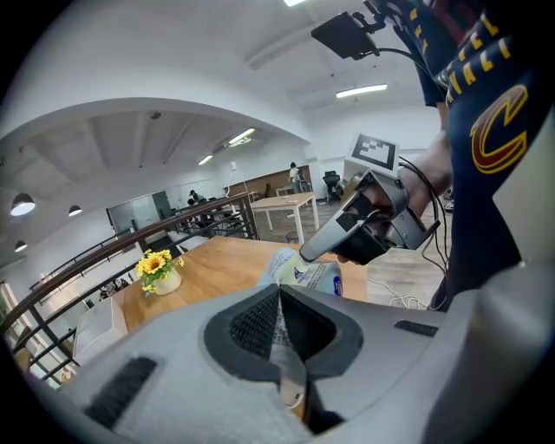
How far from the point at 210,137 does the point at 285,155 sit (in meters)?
2.845

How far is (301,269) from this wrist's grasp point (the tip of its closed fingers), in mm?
46

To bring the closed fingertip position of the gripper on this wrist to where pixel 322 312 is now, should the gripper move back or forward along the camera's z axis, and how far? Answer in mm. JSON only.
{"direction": "back", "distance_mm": 46}

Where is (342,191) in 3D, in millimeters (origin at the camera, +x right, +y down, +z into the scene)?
(100, -47, 190)

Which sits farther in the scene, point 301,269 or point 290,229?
point 290,229

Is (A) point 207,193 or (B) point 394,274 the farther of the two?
(A) point 207,193

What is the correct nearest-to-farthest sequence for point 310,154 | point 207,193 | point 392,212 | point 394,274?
1. point 392,212
2. point 394,274
3. point 310,154
4. point 207,193

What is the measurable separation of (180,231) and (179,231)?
0.626 feet

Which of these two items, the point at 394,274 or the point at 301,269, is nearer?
the point at 301,269

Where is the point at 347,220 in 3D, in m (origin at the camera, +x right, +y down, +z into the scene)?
(0.076, 0.000, 0.135)

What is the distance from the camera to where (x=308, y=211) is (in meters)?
3.736

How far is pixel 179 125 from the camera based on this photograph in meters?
2.635

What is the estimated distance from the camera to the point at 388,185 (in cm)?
11.4

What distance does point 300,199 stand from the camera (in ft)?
5.926

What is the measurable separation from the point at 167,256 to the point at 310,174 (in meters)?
4.545

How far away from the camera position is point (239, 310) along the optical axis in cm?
6.4

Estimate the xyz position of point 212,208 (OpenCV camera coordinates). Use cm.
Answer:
(-70.1, -13.3, 129.9)

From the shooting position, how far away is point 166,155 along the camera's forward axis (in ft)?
12.871

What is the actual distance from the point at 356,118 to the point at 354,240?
461.6 centimetres

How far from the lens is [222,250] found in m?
0.704

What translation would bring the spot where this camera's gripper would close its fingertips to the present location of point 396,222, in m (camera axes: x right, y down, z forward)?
(0.129, -0.052, 0.011)

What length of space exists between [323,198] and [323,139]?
197.2cm

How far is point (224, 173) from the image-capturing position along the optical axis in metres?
5.914

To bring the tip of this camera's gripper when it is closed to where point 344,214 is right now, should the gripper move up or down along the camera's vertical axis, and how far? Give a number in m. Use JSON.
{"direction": "up", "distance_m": 0.061}

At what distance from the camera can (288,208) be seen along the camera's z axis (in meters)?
1.648

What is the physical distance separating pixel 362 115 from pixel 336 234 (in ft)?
15.324

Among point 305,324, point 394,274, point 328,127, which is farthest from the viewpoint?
point 328,127
